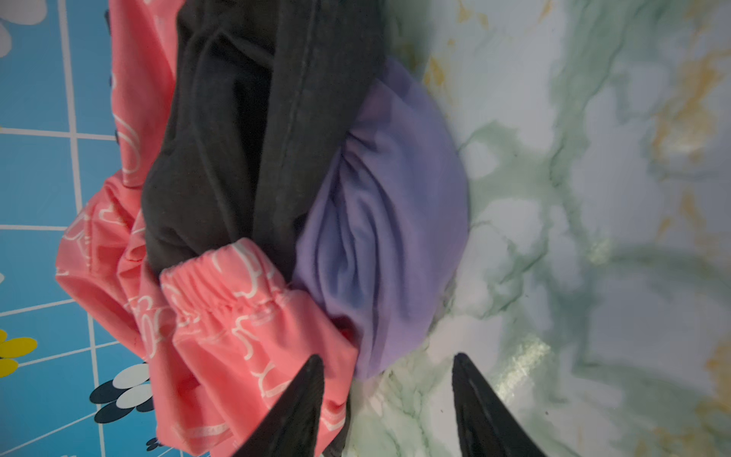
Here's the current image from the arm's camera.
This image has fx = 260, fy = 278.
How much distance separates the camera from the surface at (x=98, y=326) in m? Approximately 0.402 metres.
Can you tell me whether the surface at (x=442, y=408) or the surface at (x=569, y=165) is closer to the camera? The surface at (x=569, y=165).
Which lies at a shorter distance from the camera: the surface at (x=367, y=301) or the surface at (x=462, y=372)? The surface at (x=462, y=372).
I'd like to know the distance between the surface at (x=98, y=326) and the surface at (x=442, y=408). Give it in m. Approximately 0.552 metres.
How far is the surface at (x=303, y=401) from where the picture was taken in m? Approximately 0.069 metres.
